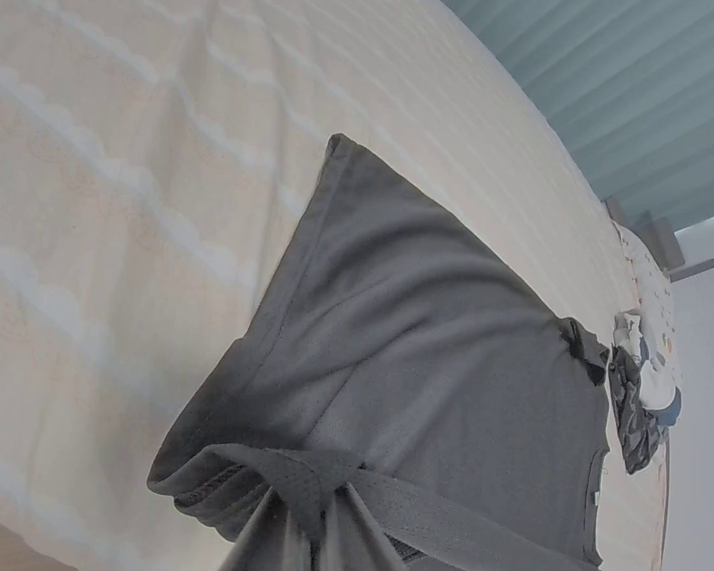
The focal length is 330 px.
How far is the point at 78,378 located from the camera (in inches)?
4.34

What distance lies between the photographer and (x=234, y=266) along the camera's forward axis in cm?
17.8

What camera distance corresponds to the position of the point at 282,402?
0.16 meters

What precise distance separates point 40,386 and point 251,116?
0.22m

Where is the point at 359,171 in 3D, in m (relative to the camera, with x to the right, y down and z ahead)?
(0.003, -0.090, 0.260)

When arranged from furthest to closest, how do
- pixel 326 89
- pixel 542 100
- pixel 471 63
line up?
pixel 542 100 > pixel 471 63 > pixel 326 89

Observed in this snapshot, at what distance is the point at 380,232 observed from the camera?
0.25 meters

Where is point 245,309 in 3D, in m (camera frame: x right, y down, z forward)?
(-0.060, 0.013, 0.173)

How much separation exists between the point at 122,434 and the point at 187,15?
1.076 feet

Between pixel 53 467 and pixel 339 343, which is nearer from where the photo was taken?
pixel 53 467

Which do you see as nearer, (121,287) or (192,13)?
(121,287)

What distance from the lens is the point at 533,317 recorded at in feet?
1.27

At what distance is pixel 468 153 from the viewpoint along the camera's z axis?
44.3cm

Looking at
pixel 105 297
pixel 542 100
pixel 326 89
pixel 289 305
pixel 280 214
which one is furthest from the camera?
pixel 542 100

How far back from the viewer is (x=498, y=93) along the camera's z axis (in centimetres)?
74.7

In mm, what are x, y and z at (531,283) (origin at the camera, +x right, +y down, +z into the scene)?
(235, -5, 427)

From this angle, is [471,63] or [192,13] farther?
[471,63]

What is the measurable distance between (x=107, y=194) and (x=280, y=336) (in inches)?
4.83

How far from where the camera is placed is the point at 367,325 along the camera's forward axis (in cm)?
21.3

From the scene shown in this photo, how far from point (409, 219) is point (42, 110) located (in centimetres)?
27.1

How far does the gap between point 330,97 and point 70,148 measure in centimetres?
22.8

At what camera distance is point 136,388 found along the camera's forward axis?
0.413 feet

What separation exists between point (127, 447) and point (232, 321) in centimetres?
8.2
